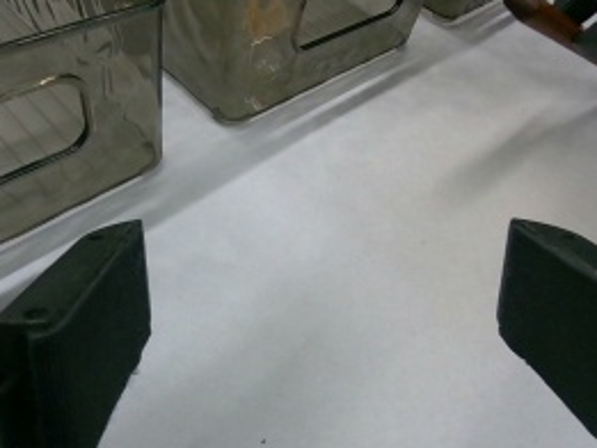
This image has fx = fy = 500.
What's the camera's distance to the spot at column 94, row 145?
About 17.2cm.
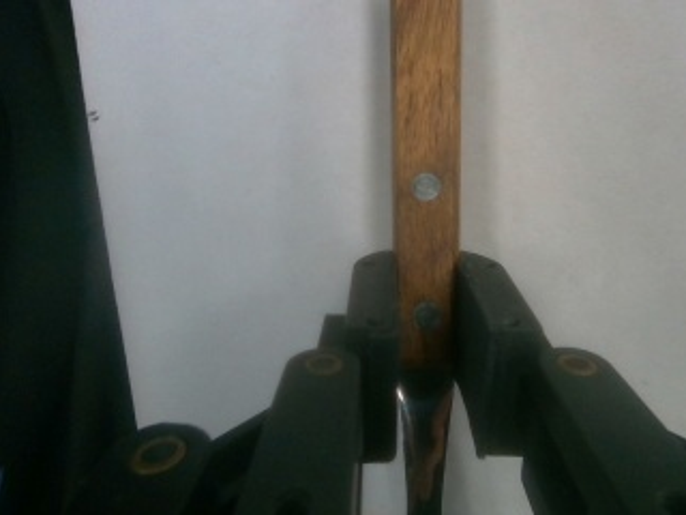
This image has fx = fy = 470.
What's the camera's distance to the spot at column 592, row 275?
About 11.4cm.
